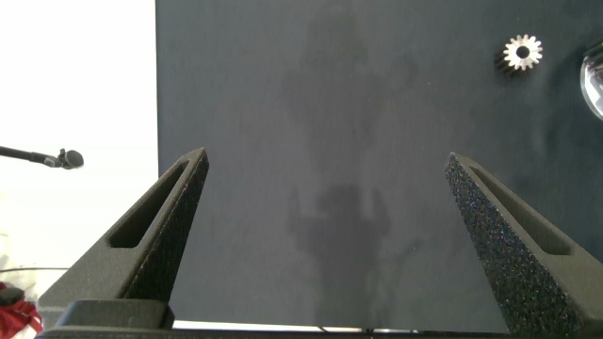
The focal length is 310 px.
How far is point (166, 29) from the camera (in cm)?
45.0
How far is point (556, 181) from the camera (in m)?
0.377
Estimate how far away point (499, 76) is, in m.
0.388
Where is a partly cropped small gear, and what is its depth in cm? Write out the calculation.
Position in the image: (520, 56)
Opposite edges: (506, 45), (535, 64)
Apparent span = √((535 − 506)² + (64 − 45)²) = 35 px
Actual span ≈ 4.0 cm
Distance from the camera = focal length × actual span ÷ apparent span = 310 × 4.0 ÷ 35 = 35.4 cm
